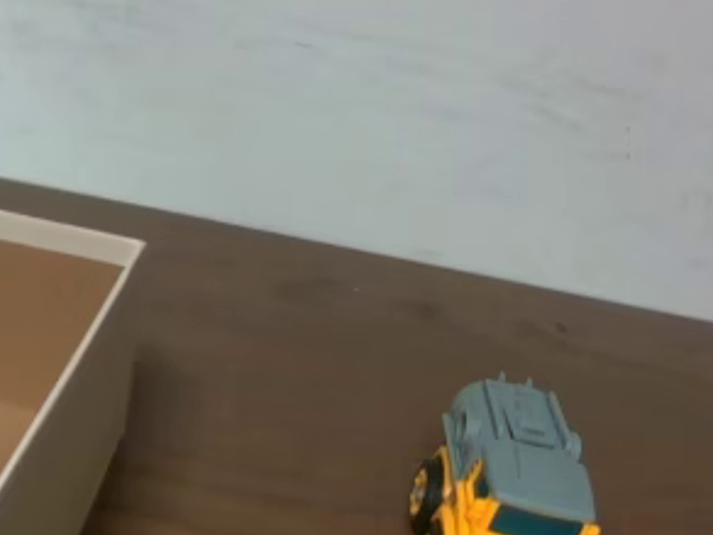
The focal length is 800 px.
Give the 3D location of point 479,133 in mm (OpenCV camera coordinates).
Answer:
(83, -93, 592)

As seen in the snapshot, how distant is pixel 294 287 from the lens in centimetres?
54.6

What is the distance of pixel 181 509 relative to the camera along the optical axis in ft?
1.086

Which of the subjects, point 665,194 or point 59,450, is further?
point 665,194

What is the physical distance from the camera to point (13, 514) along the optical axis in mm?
195

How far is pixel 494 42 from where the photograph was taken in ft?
1.858

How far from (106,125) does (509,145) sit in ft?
0.960

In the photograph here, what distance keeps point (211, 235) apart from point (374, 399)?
208 millimetres

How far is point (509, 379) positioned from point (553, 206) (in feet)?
0.544

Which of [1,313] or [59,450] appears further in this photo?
[1,313]

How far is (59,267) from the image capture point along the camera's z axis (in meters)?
0.324

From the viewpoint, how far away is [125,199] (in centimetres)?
60.6

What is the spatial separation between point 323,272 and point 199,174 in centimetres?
12.3

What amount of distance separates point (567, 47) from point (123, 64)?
11.95 inches

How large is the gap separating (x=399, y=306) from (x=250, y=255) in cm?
11.2

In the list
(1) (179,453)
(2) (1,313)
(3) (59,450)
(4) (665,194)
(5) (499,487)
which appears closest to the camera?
(3) (59,450)

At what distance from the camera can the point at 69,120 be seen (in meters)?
0.578

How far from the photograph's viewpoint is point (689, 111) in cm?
59.3

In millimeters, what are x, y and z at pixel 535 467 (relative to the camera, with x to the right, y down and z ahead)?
(66, 76, 312)

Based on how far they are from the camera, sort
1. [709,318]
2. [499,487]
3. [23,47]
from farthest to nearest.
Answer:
[709,318]
[23,47]
[499,487]

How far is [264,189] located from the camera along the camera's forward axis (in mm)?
605

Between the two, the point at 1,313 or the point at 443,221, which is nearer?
the point at 1,313

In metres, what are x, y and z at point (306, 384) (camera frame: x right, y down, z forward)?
(-0.029, 0.066, 0.444)
